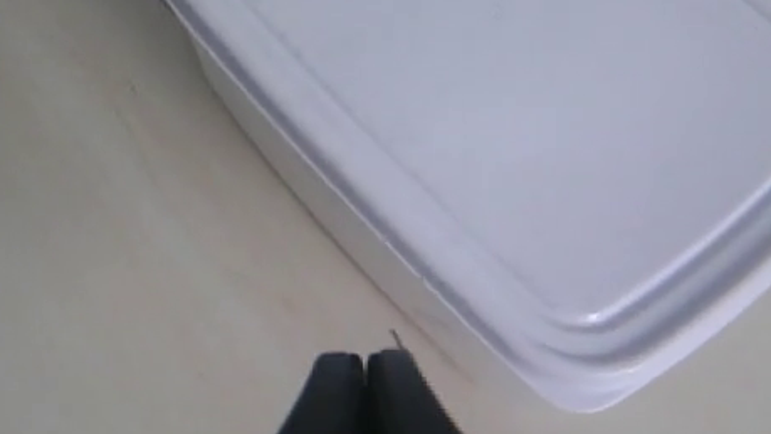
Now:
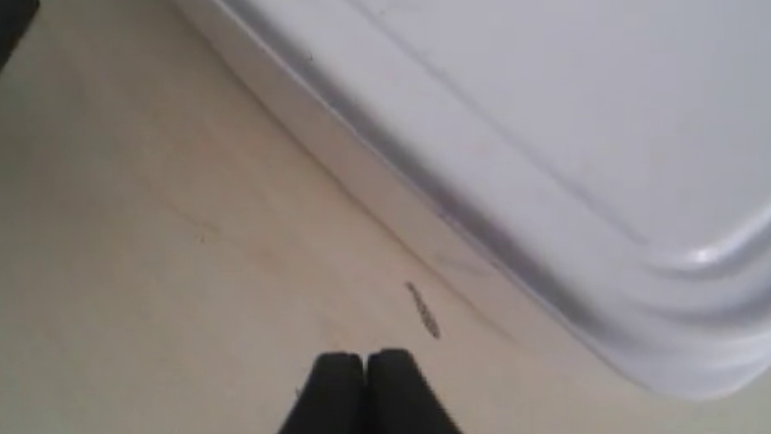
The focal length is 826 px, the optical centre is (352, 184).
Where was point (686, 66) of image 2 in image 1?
[589, 190]
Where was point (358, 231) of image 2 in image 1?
[358, 290]
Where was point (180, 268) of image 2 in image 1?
[221, 311]
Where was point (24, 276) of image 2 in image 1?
[102, 311]
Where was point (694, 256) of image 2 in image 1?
[587, 317]
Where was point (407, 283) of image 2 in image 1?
[391, 330]
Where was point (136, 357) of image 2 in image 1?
[186, 377]
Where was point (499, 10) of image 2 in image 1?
[467, 144]
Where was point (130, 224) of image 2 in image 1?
[184, 275]
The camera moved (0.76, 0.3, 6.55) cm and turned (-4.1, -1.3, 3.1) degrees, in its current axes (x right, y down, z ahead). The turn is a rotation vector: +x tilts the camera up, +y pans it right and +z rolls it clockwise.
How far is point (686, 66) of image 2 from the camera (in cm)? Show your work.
In image 1: (589, 190)
Lens distortion: small
With the camera's turn undone = (589, 190) rotated by (4.1, 1.3, -3.1) degrees = (608, 117)
Parallax in x = 608 - 686 = -78 px
Pixels from centre = 608 - 352 = 256 px
Depth = (focal length * move right - pixels from centre * move ahead) / parallax = (826 * 0.76 - 256 * 6.55) / (-78) = (627.76 - 1676.8) / (-78) = -1049.04 / (-78) = 13.4 cm
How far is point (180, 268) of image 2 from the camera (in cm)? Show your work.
In image 1: (221, 311)
Lens distortion: small
With the camera's turn undone = (221, 311) rotated by (4.1, 1.3, -3.1) degrees = (247, 257)
Parallax in x = 247 - 180 = 67 px
Pixels from centre = 247 - 352 = -105 px
Depth = (focal length * move right - pixels from centre * move ahead) / parallax = (826 * 0.76 - (-105) * 6.55) / 67 = (627.76 - (-687.75)) / 67 = 1315.51 / 67 = 19.6 cm
